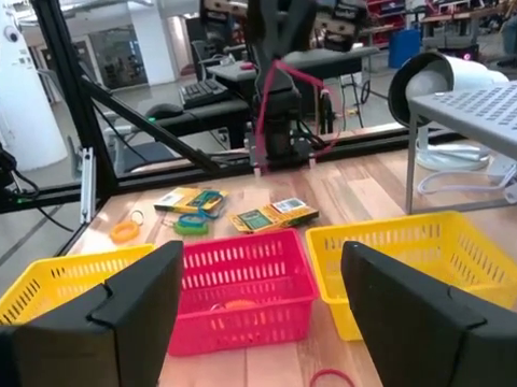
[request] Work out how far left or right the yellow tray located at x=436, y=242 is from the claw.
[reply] 19.9 centimeters right.
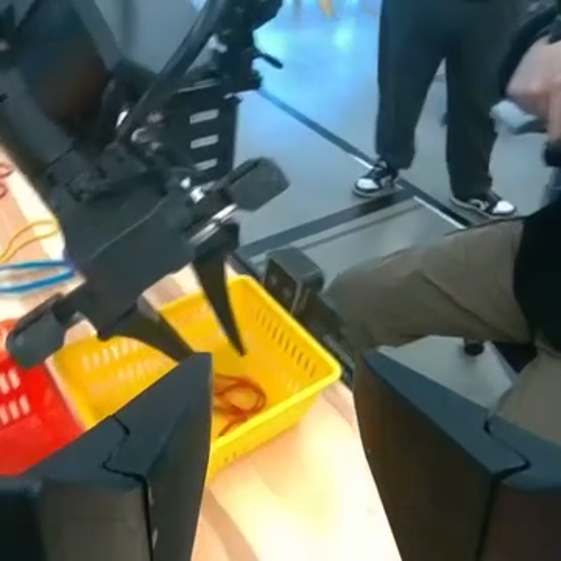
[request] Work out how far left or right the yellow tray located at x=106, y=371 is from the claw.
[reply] 10.6 centimeters left.
